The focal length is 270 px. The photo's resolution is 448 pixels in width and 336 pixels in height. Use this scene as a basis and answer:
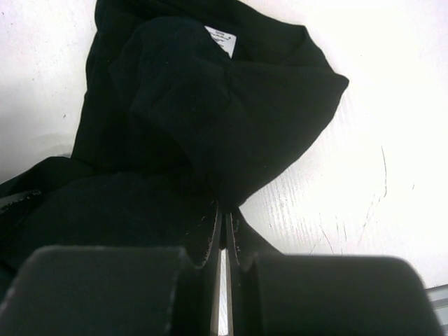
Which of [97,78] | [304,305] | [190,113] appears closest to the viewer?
[304,305]

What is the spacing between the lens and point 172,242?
0.720ft

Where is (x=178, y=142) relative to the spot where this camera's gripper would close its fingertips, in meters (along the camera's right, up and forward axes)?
(-0.032, 0.039, 0.048)

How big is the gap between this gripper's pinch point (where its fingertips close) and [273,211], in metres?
0.13

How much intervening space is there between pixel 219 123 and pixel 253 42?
91 millimetres

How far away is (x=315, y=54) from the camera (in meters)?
0.23

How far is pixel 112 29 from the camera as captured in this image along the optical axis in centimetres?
22.7

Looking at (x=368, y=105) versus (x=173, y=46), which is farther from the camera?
(x=368, y=105)

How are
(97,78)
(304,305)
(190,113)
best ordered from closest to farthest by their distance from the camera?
(304,305) < (190,113) < (97,78)

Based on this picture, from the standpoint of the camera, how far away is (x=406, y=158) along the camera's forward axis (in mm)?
263

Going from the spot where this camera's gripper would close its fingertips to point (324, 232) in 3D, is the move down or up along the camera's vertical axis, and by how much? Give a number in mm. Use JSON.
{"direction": "down", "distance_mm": 44}

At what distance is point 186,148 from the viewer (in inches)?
7.71

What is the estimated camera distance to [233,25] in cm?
23.2

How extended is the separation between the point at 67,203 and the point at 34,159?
7.3cm

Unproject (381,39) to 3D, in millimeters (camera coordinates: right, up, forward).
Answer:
(142, 120, 245)

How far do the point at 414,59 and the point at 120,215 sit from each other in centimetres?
29.6

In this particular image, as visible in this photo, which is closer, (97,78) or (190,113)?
(190,113)

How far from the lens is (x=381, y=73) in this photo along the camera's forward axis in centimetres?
25.0

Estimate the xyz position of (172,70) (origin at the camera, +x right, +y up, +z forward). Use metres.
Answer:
(-0.038, 0.074, 0.200)

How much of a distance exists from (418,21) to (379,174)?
0.14 metres

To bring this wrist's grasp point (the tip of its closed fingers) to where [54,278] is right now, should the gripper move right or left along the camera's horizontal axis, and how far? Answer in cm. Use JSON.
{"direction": "left", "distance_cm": 1.9}

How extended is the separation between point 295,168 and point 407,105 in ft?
0.39

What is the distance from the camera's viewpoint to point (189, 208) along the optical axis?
0.22 metres

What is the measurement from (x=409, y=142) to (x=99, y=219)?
292 mm

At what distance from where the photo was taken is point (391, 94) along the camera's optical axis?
0.830 ft

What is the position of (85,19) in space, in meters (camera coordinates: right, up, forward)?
(-0.126, 0.137, 0.243)

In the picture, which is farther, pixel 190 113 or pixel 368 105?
pixel 368 105
